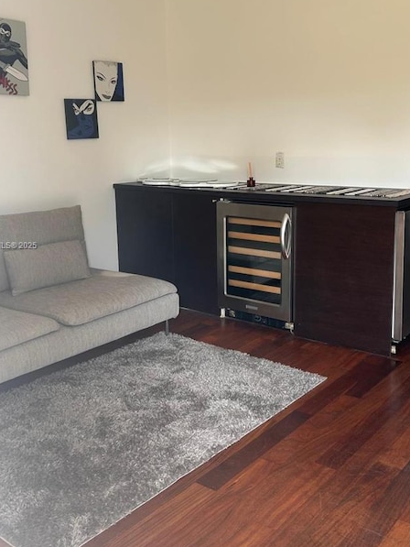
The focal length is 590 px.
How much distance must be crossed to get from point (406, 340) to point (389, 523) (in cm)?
178

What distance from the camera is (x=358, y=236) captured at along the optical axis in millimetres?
3411

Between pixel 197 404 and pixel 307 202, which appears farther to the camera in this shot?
pixel 307 202

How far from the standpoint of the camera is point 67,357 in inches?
123

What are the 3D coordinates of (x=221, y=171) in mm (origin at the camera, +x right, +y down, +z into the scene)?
(135, -812, 4669)

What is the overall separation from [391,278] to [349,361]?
53 centimetres

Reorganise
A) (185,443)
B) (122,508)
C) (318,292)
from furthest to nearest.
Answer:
(318,292), (185,443), (122,508)

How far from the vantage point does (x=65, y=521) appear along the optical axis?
2040mm

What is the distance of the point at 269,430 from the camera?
263cm

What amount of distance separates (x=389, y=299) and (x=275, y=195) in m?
0.94

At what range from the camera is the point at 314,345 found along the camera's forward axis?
12.0 ft

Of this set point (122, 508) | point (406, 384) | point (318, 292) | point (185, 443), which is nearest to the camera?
point (122, 508)

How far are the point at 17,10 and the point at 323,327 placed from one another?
2758 millimetres

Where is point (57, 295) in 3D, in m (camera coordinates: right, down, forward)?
(-0.84, 0.12, 3.37)

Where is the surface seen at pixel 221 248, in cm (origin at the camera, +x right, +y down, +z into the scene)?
(12, -17, 404)

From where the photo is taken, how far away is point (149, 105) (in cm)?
469

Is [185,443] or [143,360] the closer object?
[185,443]

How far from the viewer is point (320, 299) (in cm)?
364

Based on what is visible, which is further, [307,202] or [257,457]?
[307,202]

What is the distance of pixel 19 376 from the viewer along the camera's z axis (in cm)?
295

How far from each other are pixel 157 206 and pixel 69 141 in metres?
0.78

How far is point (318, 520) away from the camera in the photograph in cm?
203

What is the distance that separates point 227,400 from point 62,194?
202 centimetres
